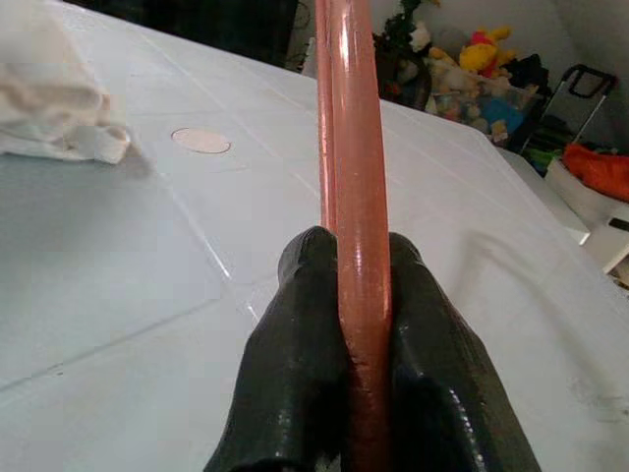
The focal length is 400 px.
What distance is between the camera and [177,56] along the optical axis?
1.795ft

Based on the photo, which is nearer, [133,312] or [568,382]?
[133,312]

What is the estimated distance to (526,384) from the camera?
217 mm

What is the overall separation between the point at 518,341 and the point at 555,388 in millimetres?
32

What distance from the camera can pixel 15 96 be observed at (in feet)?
0.774

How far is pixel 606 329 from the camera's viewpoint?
29.0 cm

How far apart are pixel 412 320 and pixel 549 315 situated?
27.1 cm

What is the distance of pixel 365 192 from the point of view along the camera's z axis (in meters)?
0.074

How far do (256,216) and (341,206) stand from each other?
20.2cm

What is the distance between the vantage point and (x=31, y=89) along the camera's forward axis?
0.244 meters

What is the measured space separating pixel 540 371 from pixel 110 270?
0.238 m

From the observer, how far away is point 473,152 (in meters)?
0.589

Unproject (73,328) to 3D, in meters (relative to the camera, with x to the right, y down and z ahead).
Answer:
(-0.098, 0.039, 0.161)

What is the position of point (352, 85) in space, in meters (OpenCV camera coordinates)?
(0.008, -0.032, 0.088)

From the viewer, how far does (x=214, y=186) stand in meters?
0.288

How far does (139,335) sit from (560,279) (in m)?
0.325

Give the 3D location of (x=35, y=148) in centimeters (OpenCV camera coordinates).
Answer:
(-17.1, -5.1, 24.5)

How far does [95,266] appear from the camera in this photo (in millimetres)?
191

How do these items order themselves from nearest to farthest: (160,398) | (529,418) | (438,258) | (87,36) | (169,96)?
1. (160,398)
2. (529,418)
3. (438,258)
4. (169,96)
5. (87,36)

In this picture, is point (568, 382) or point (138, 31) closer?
point (568, 382)

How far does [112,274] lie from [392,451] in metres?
0.170

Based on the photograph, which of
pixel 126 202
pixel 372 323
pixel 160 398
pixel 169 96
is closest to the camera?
pixel 372 323
